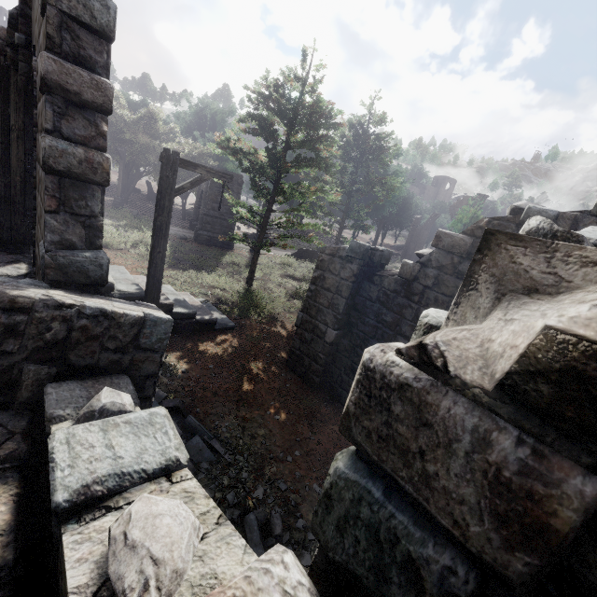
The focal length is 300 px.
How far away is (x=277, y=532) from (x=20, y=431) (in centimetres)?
356

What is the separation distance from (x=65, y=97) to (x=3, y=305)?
285 cm

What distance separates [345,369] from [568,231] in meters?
6.75

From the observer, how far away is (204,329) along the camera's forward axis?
30.9ft

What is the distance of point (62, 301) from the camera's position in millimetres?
3170

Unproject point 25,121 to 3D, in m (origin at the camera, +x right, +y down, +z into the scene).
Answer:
(-5.92, -3.83, 6.47)

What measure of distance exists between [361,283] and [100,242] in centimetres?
550

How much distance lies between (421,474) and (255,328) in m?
9.82

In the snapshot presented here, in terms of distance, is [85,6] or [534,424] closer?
[534,424]

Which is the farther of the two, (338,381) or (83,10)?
(338,381)

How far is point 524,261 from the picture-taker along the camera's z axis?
3.57ft

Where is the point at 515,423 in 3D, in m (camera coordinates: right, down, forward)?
(0.62, 0.35, 0.85)

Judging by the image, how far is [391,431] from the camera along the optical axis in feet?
3.54

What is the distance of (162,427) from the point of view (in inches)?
90.9

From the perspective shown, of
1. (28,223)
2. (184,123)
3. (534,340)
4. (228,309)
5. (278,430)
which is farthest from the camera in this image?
(184,123)

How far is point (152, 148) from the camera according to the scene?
26844mm

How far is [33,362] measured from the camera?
10.1 ft

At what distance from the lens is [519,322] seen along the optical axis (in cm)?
95

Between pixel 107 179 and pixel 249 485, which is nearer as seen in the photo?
pixel 107 179

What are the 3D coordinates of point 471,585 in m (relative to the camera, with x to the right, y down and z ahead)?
(0.52, 0.86, 0.90)

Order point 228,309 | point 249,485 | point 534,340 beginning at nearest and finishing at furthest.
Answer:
point 534,340, point 249,485, point 228,309

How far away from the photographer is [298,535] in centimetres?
455

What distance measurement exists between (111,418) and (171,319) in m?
1.62
